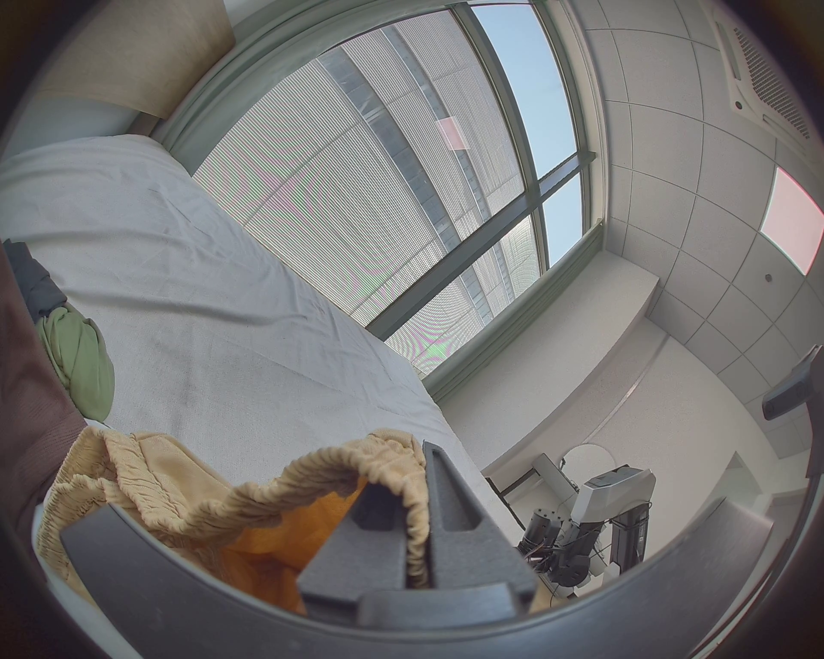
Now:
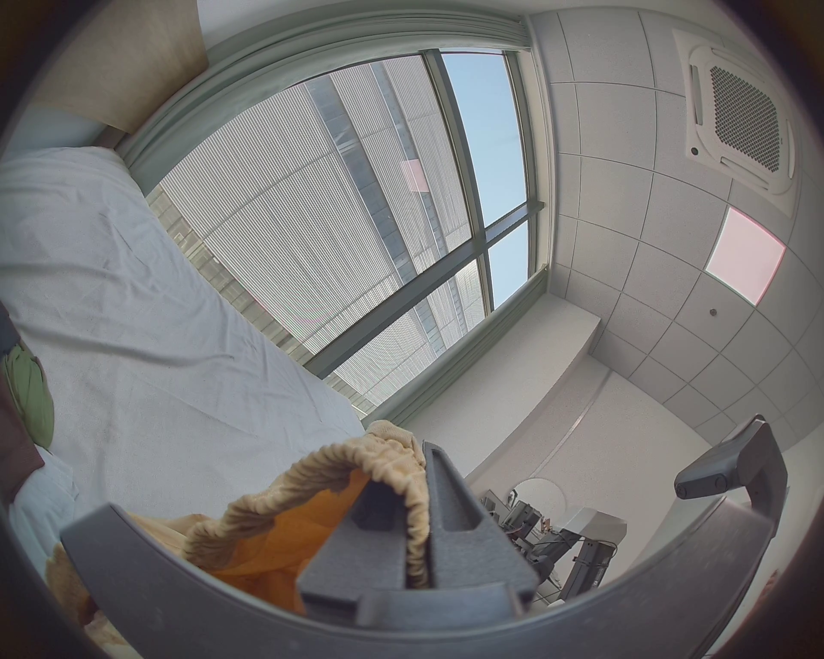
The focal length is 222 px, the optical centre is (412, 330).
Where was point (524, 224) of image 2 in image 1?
[576, 176]
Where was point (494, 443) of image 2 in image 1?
[551, 405]
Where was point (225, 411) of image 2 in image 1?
[308, 367]
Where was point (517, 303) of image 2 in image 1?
[573, 261]
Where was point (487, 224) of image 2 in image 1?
[540, 176]
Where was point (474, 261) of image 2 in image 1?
[526, 218]
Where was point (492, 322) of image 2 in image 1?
[548, 281]
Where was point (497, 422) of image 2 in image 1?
[555, 384]
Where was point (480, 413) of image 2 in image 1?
[538, 374]
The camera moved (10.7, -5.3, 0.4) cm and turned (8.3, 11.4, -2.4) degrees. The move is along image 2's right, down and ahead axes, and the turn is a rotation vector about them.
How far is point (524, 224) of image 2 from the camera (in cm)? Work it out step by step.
Same point in image 1: (576, 176)
Lens distortion: too large to triangulate
Depth ~ 204.4 cm
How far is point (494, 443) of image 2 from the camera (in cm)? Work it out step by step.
Same point in image 1: (551, 405)
Lens distortion: too large to triangulate
Depth ~ 177.4 cm
